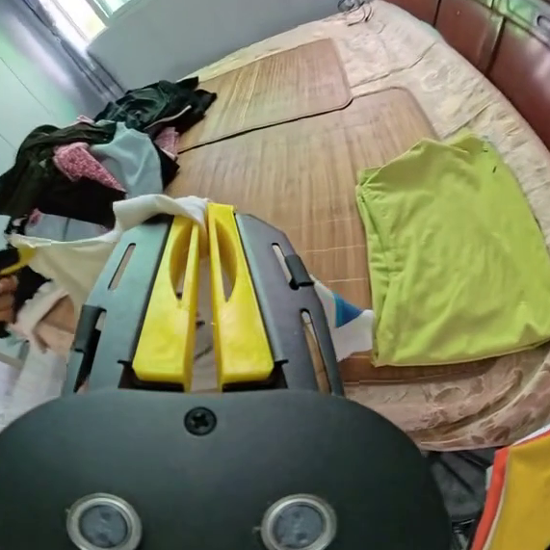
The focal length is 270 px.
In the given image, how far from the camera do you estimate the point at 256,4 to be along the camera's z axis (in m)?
1.449

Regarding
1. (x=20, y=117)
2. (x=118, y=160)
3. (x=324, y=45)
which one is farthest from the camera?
(x=20, y=117)

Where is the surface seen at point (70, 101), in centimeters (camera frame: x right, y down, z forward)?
(-212.1, -180.3, 188.0)

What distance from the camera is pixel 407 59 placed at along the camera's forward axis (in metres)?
0.723

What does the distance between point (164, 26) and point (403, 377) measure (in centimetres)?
281.6

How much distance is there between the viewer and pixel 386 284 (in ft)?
1.582

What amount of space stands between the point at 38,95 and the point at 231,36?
2.032 m

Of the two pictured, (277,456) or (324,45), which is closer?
(277,456)

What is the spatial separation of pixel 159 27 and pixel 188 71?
52.1 centimetres

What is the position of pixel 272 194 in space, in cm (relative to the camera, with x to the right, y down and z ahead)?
(-0.3, -21.9, 72.0)

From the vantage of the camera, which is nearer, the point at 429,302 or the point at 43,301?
the point at 429,302

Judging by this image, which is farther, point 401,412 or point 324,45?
point 324,45

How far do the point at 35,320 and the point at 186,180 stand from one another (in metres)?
0.880

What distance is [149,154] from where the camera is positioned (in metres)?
0.862

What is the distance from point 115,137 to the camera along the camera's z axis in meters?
0.862

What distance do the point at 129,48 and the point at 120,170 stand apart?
2.091 meters

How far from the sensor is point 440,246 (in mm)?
466

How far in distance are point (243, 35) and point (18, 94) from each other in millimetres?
2237

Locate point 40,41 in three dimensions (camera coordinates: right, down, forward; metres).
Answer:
(-2.303, -2.341, 1.307)

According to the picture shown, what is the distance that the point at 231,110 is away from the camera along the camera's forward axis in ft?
3.286

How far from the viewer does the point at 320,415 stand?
56mm

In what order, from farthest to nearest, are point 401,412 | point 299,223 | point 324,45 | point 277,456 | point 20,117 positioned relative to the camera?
point 20,117
point 324,45
point 299,223
point 401,412
point 277,456

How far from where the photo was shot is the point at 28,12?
97.9cm
